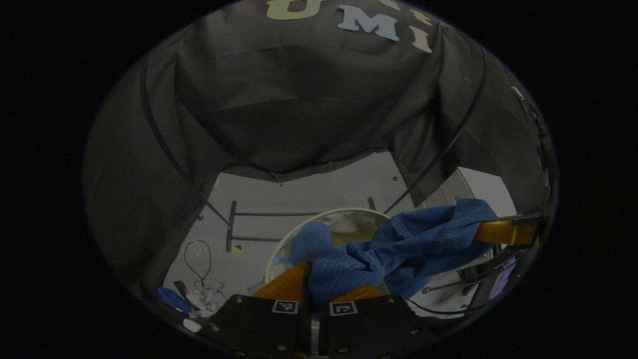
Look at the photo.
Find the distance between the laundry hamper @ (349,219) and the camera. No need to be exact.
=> 451 millimeters
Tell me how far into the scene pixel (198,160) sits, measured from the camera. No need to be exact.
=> 737 millimeters
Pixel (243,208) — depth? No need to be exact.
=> 834 millimeters
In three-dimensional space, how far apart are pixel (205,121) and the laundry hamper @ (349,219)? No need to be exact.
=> 938 millimeters
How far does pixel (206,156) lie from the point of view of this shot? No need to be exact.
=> 791 millimeters
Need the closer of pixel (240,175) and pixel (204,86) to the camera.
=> Pixel (204,86)
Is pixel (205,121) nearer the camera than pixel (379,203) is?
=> Yes
